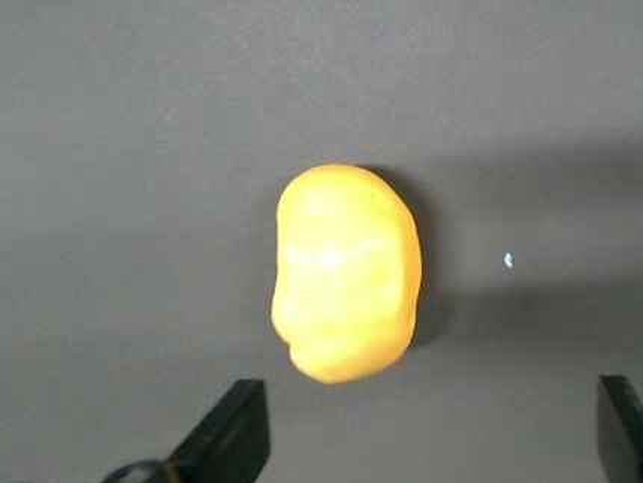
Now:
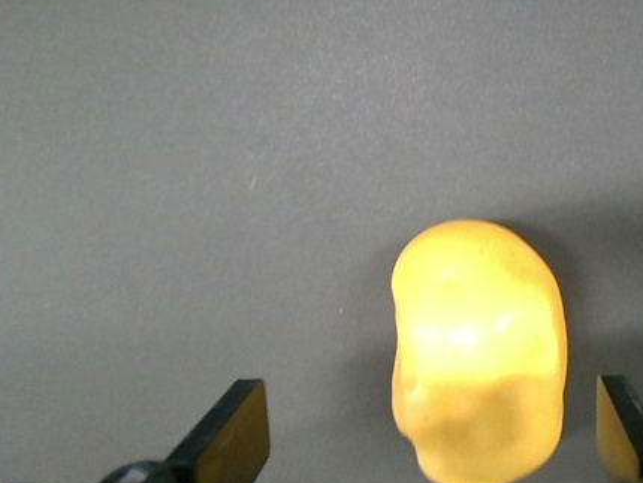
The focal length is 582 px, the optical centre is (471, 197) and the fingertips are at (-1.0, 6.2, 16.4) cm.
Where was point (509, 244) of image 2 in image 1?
[371, 188]
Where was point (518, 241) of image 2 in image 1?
[382, 185]
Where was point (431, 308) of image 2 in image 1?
[305, 237]
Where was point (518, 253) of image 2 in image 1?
[378, 195]
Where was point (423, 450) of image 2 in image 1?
[294, 346]
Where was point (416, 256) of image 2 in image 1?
[294, 193]
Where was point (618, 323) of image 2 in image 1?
[471, 258]
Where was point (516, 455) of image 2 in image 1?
[371, 354]
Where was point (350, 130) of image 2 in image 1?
[256, 76]
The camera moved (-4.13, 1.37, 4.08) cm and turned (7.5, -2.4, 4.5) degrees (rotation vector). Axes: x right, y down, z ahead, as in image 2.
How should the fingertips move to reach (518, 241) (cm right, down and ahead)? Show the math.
Match in image 1: (382, 185)
Lens distortion: small
Corrected for the turn = (382, 185) rotated by (-7.5, 2.4, -4.5) degrees = (409, 267)
Shift in x = 409 - 518 = -109 px
Pixels from centre = 409 - 471 = -62 px
Depth = (focal length * move right - pixels from centre * move ahead) / shift = (582 * (-4.13) - (-62) * 4.08) / (-109) = (-2403.66 - (-252.96)) / (-109) = -2150.7 / (-109) = 19.7 cm
Right of the camera = (x - centre x) * depth / focal length = (518 - 471) * 19.7 / 582 = 1.6 cm
Down from the camera = (y - centre y) * depth / focal length = (241 - 197) * 19.7 / 582 = 1.5 cm
From the fingertips = (right, down, depth) - fingertips = (1.6, 1.5, 19.7) - (-1.0, 6.2, 16.4) = (2.6, -4.7, 3.3) cm
Would closing now pinch that exact spot? no
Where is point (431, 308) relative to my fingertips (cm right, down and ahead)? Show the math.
Match in image 1: (305, 237)
Lens distortion: small
Corrected for the turn = (305, 237) rotated by (-7.5, 2.4, -4.5) degrees = (335, 326)
Shift in x = 335 - 431 = -96 px
Pixels from centre = 335 - 471 = -136 px
Depth = (focal length * move right - pixels from centre * move ahead) / shift = (582 * (-4.13) - (-136) * 4.08) / (-96) = (-2403.66 - (-554.88)) / (-96) = -1848.78 / (-96) = 19.3 cm
Right of the camera = (x - centre x) * depth / focal length = (431 - 471) * 19.3 / 582 = -1.3 cm
Down from the camera = (y - centre y) * depth / focal length = (308 - 197) * 19.3 / 582 = 3.7 cm
From the fingertips = (right, down, depth) - fingertips = (-1.3, 3.7, 19.3) - (-1.0, 6.2, 16.4) = (-0.3, -2.5, 2.9) cm
Would closing now pinch that exact spot? no
